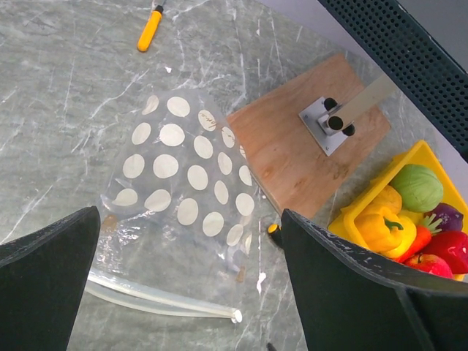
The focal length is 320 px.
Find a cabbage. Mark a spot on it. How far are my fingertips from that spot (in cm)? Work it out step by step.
Where the fingertips would meet: pixel (189, 214), depth ~ 14.9 cm
Cabbage: pixel (417, 184), depth ~ 61.6 cm
Forward = object depth - fingertip depth = 61.6 - 14.9 = 46.7 cm
Right of the fingertips ~ 42.9 cm
Down from the fingertips ~ -0.3 cm
Total distance = sqrt(forward**2 + right**2 + down**2) = sqrt(46.7**2 + 42.9**2 + (-0.3)**2) = 63.4 cm
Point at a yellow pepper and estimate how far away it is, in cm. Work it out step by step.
Pixel: (376, 222)
Edge pixels: (367, 206), (393, 248)
Span in pixels = sqrt((393 - 367)**2 + (248 - 206)**2) = 49 px
Real span ~ 7.7 cm
Depth = focal length * real span / span in pixels = 320 * 7.7 / 49 = 50.3 cm
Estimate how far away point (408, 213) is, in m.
0.680
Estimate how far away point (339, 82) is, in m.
0.708
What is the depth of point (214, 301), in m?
0.422
